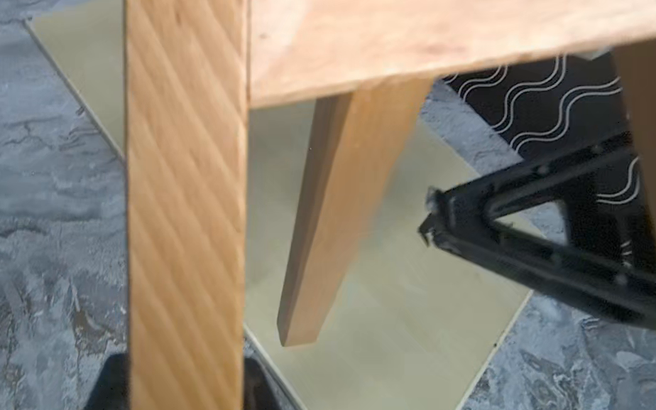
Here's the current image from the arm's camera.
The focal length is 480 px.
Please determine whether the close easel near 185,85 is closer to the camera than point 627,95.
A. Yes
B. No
A. Yes
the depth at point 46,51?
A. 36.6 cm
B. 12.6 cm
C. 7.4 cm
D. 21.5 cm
A. 36.6 cm
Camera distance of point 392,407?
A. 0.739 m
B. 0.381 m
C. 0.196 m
B. 0.381 m
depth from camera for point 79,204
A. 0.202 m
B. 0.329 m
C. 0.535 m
B. 0.329 m
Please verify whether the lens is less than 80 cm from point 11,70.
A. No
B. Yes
B. Yes
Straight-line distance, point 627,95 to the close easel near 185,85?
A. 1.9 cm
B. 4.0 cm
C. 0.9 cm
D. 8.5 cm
D. 8.5 cm
